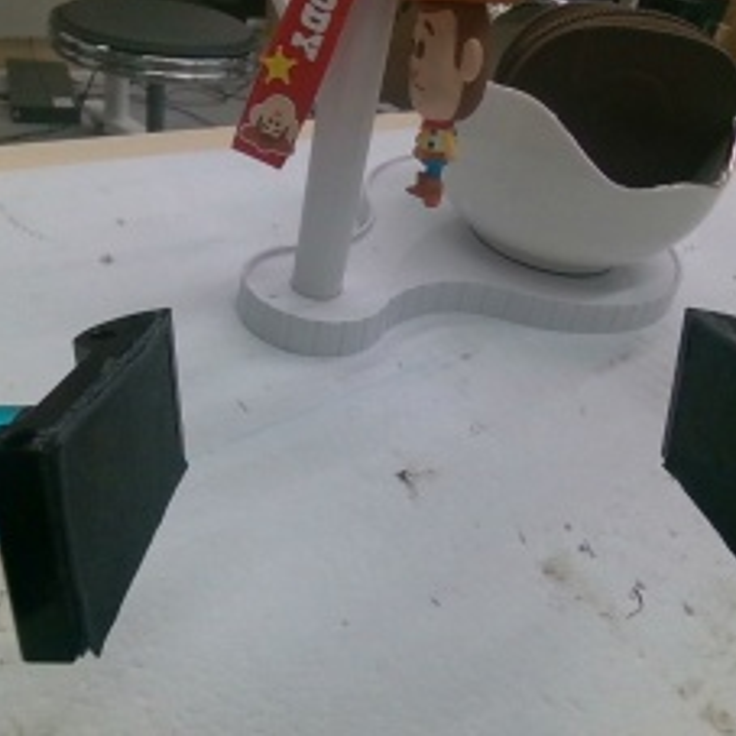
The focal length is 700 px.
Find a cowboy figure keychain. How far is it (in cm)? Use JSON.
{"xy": [439, 56], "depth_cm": 19.8}
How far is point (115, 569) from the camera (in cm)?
8.1
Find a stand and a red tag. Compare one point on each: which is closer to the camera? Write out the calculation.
Stand: pixel (455, 293), depth ≈ 29.8 cm
Red tag: pixel (303, 56), depth ≈ 19.3 cm
Compare the depths: 19.3 < 29.8
Closer to the camera: red tag
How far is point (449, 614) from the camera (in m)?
0.18
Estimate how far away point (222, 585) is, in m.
0.17
